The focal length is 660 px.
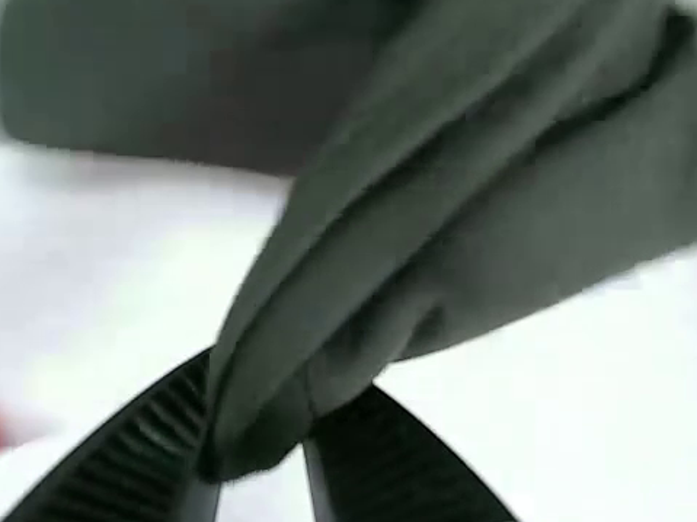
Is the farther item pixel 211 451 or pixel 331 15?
pixel 331 15

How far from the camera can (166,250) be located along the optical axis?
0.603ft

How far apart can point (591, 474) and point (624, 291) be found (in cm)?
6.2

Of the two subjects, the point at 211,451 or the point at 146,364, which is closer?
the point at 211,451

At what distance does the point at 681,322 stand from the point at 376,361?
0.11m

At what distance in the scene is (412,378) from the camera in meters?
0.20

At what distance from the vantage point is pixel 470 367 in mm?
198

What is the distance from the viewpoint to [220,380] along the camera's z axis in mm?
115

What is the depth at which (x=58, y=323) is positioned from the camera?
192 millimetres

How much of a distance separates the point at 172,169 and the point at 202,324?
0.155 ft

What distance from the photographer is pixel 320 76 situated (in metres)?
0.16

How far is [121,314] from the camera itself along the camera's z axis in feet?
0.63

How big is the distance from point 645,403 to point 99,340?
0.16 metres

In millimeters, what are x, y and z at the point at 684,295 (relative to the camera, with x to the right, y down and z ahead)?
(93, 10, 190)

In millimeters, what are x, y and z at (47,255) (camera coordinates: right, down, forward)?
(-87, -2, 184)

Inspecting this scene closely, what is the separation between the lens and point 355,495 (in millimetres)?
92

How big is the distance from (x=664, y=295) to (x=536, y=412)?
49 millimetres

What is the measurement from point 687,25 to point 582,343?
3.44 inches

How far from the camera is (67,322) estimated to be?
7.55 inches

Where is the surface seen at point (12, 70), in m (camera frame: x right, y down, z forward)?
(-0.085, -0.048, 0.161)

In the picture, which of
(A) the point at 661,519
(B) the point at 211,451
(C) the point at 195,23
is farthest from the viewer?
(A) the point at 661,519

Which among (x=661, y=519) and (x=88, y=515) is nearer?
(x=88, y=515)

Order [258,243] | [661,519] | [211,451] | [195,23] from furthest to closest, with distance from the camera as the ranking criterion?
[661,519], [258,243], [195,23], [211,451]
